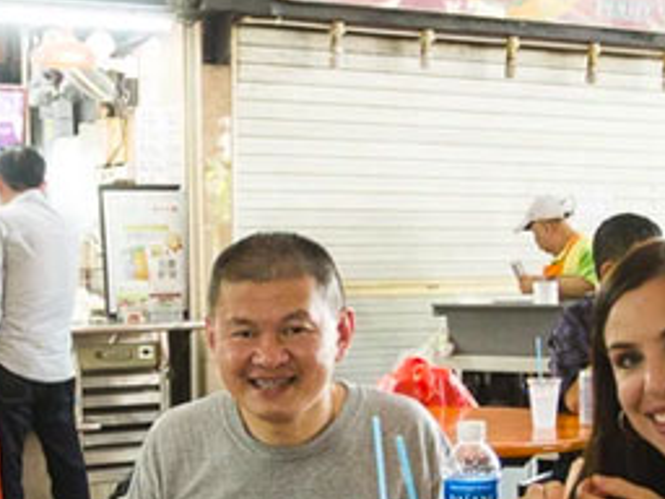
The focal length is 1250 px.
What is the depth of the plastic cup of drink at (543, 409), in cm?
517.6
